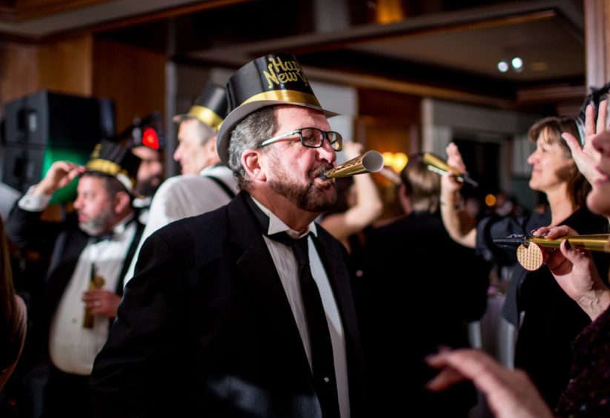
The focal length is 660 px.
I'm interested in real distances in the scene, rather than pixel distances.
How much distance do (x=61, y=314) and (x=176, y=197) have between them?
0.95 metres

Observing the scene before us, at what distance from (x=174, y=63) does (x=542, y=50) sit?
122 inches

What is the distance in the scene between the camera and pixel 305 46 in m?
4.59

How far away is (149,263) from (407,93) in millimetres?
5130

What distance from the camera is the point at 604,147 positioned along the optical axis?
4.20 ft

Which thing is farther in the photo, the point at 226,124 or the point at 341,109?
the point at 341,109

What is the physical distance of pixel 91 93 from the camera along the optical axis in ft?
15.3

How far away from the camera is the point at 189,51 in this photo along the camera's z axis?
16.0 feet

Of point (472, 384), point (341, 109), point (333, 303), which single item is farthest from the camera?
point (341, 109)

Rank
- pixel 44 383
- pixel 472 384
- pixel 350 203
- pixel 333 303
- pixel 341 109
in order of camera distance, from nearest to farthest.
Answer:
pixel 333 303 → pixel 472 384 → pixel 44 383 → pixel 350 203 → pixel 341 109

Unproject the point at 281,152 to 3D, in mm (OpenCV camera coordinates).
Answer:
(-60, -143, 1661)

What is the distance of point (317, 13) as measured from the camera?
153 inches

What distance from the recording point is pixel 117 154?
10.1ft

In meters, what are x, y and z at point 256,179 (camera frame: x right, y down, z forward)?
(-0.12, -0.08, 1.71)

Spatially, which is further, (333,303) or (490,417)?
(490,417)

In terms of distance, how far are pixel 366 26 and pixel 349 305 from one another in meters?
2.87

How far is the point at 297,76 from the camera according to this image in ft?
5.67

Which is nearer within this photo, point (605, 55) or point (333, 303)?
point (333, 303)

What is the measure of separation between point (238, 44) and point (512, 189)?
2.09 meters

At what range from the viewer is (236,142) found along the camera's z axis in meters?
1.76

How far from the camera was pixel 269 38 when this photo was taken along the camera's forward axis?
4.35 meters

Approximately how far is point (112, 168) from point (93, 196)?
0.16 m

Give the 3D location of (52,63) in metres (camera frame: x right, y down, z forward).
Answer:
(-1.83, -1.05, 4.77)
